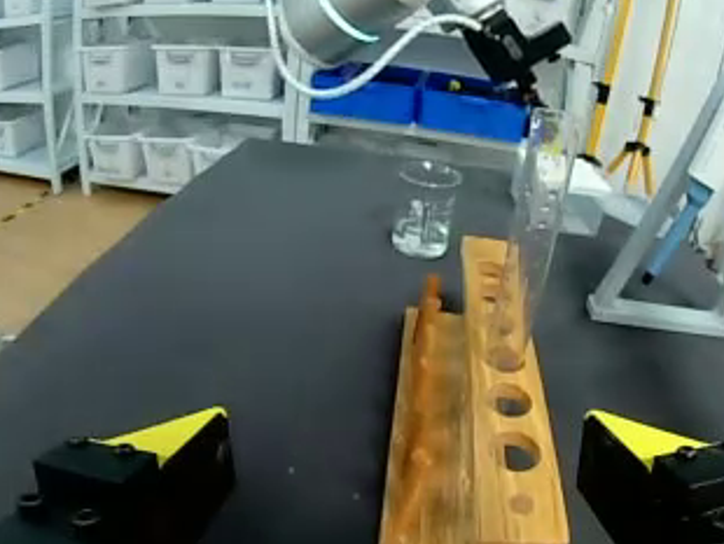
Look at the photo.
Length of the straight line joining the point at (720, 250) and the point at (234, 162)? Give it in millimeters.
~2558 millimeters
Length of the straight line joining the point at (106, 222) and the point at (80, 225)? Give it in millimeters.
~135 millimeters
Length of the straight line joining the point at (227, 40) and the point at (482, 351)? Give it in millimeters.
~2471 millimeters
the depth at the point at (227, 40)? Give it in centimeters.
~226.0 centimeters
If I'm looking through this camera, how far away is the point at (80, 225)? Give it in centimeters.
~206.3 centimeters
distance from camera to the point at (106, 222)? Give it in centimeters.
~210.0 centimeters
